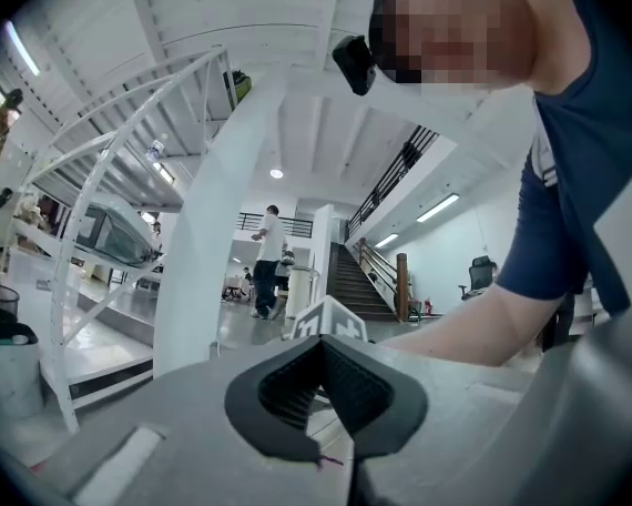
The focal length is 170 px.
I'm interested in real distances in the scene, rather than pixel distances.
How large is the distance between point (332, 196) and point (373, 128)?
10.607 feet

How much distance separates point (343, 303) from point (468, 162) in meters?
3.33

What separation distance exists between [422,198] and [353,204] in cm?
416.8

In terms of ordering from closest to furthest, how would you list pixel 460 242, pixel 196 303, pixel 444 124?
1. pixel 196 303
2. pixel 444 124
3. pixel 460 242

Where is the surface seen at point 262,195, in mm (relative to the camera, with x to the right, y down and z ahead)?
(-2302, -2439, 6815)

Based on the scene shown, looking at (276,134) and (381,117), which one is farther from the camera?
(276,134)

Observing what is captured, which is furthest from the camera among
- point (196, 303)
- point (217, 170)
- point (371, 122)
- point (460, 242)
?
point (371, 122)

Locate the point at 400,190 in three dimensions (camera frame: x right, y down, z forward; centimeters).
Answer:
(175.0, -131.0, 312.5)

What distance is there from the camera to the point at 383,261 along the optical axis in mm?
3751

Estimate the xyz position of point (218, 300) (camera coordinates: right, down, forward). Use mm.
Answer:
(-523, 253, 820)

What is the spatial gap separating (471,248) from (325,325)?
147.44 inches

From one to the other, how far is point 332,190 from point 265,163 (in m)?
3.08

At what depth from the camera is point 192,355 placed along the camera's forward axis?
1.962ft

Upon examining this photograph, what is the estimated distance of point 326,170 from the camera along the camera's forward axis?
21.942ft

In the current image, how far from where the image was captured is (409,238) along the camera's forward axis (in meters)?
4.48

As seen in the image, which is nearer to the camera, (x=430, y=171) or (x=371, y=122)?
(x=430, y=171)

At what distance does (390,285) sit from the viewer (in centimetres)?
332.3

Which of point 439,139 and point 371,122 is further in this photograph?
point 371,122

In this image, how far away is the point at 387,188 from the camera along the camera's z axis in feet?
13.56

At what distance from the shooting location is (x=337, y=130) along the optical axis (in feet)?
15.85

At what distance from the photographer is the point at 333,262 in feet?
10.22

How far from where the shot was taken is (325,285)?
2.83 m

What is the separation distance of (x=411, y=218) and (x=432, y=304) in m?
2.24
